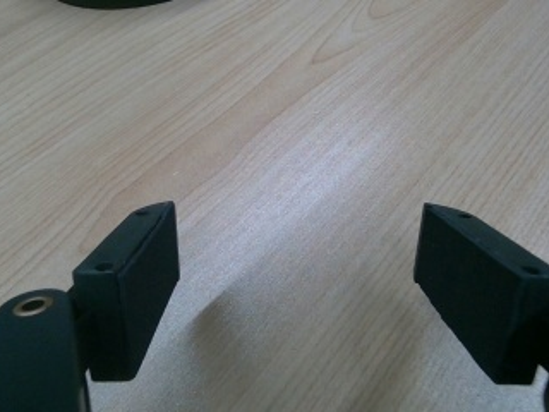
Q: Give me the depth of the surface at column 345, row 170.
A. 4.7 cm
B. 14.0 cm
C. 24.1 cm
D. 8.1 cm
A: B.
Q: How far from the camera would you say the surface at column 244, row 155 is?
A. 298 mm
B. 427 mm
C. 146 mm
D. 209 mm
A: C.
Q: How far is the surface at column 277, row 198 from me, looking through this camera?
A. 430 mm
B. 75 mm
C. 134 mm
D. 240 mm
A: C.
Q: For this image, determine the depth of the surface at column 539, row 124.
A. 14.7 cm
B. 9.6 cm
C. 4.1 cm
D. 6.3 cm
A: A.
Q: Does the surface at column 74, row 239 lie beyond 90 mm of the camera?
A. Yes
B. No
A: A.
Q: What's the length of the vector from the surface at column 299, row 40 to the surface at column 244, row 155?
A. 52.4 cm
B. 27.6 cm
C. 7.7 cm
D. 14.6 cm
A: C.
